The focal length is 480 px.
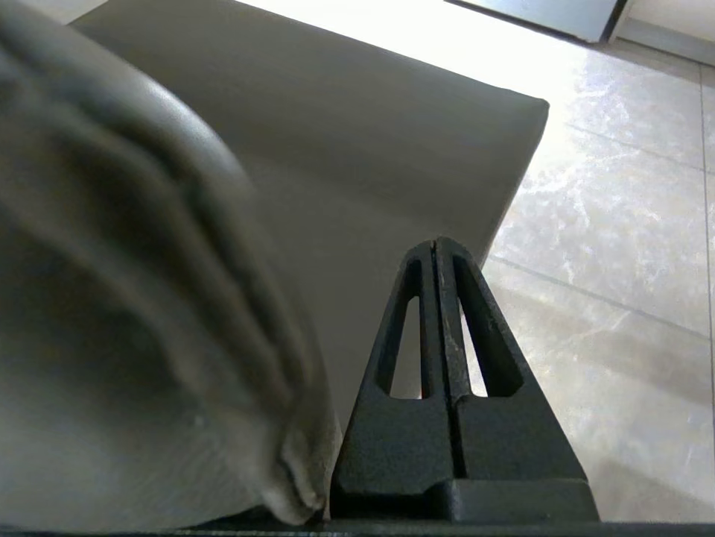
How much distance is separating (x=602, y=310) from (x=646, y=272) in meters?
0.178

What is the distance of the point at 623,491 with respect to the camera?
2.457 ft

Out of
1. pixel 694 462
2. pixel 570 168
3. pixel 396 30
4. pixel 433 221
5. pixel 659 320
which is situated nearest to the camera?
pixel 433 221

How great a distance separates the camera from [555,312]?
96.1cm

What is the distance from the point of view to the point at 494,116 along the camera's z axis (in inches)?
13.85

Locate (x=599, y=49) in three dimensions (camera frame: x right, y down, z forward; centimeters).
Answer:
(86.3, -77.7, 163.7)

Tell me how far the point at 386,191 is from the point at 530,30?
1.736 metres

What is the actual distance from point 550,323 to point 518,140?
0.699 metres

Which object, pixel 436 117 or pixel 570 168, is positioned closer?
pixel 436 117

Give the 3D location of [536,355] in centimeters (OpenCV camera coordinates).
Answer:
(34.6, 16.7, 89.9)

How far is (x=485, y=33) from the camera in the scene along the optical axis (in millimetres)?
1661

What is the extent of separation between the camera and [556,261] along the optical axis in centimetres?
104.6

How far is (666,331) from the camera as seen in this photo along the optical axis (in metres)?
0.947

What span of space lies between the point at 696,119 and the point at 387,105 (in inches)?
60.76

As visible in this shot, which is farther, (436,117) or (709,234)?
(709,234)

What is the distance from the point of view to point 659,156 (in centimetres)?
131.0

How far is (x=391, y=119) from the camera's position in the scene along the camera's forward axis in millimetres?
336
